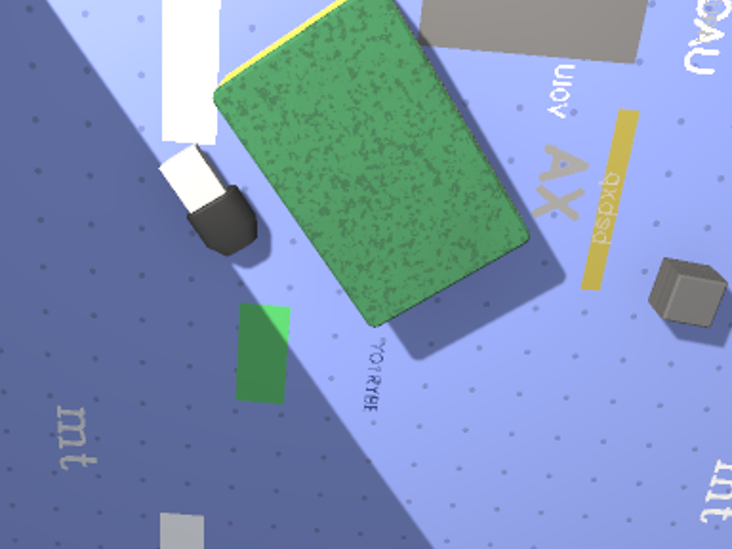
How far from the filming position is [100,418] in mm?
320

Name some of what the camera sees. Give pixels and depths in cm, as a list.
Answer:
- sponge (370,155): 25.5 cm
- cube (687,292): 28.6 cm
- plug (210,203): 27.8 cm

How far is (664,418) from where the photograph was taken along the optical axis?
323 mm

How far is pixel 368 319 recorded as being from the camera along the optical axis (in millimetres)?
275

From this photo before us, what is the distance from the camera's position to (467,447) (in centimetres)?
32.6

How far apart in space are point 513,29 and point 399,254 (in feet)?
0.25

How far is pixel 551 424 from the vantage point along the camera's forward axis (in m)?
0.32

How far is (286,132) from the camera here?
0.25 m

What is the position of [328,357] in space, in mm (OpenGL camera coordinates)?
(-13, -30, -311)

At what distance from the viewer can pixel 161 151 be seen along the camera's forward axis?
0.925ft

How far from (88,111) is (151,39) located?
3.1cm

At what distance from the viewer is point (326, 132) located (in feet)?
0.83

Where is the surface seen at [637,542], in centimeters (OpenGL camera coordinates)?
(10.6, -10.4, -34.4)
